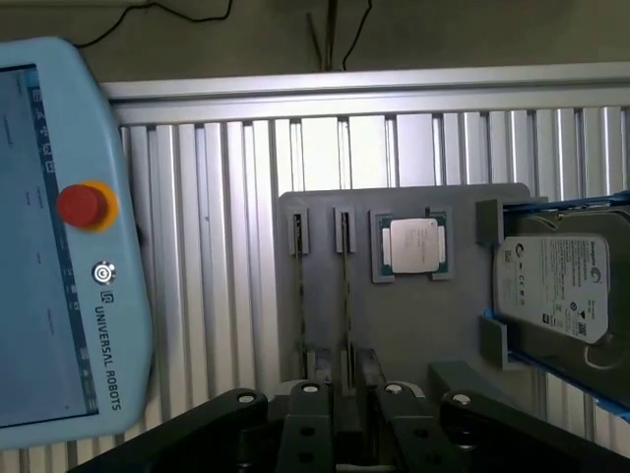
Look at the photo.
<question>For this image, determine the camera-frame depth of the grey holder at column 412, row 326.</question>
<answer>12 inches from the camera.</answer>
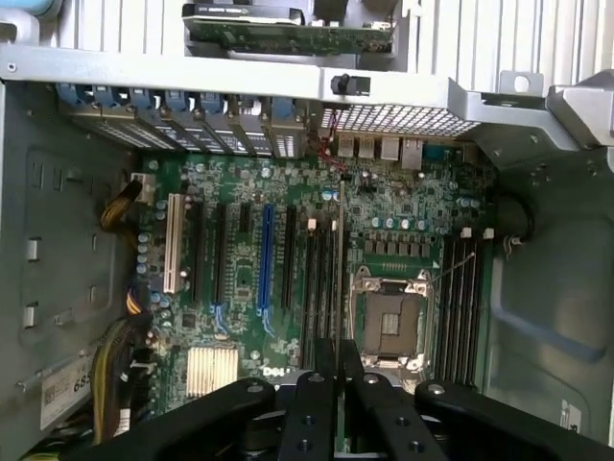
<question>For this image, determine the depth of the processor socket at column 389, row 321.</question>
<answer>13 inches from the camera.</answer>
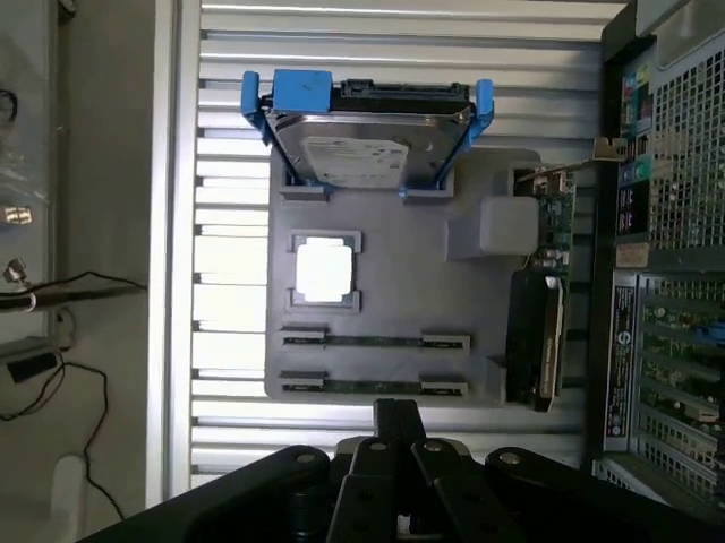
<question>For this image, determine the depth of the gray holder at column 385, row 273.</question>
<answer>14 inches from the camera.</answer>
